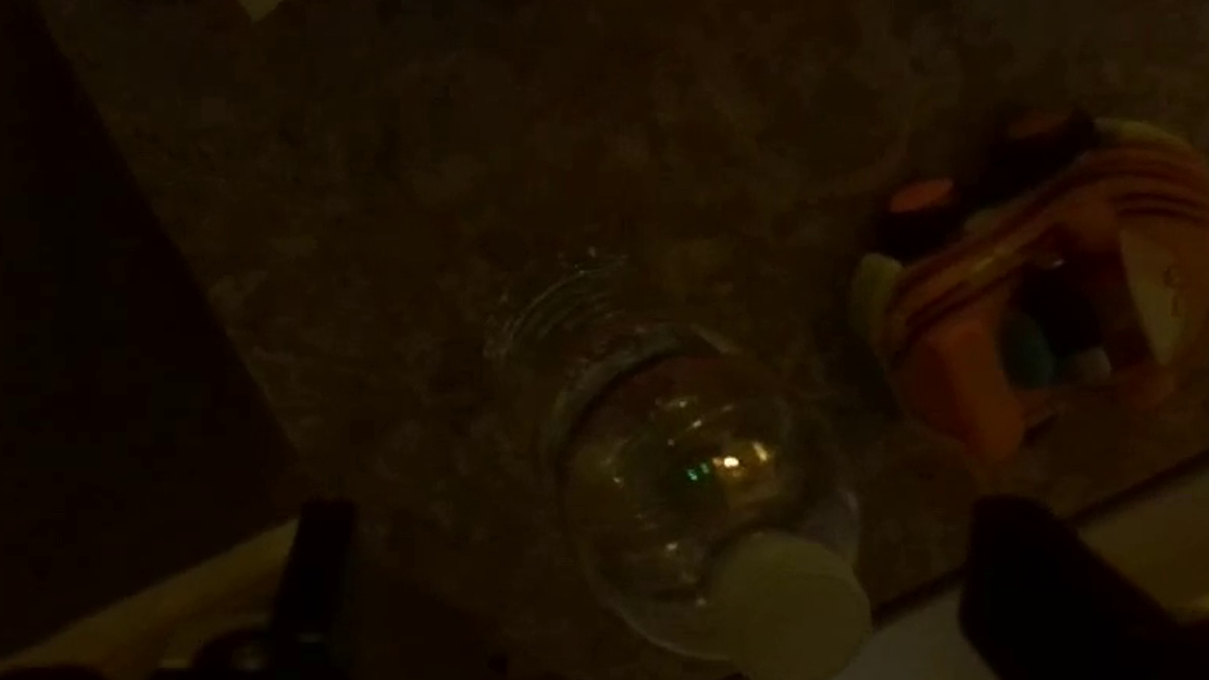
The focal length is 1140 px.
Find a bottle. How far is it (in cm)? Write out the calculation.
Position in the image: (686, 462)
Endpoints: (570, 534), (812, 418)
Apparent size = sqrt((812 - 570)**2 + (534 - 418)**2) = 268 px
Physical size ~ 5.8 cm
Depth = focal length * physical size / apparent size = 1140 * 5.8 / 268 = 24.7 cm
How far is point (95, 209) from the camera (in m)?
0.877
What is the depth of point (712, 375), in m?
0.247
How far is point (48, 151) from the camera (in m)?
0.860
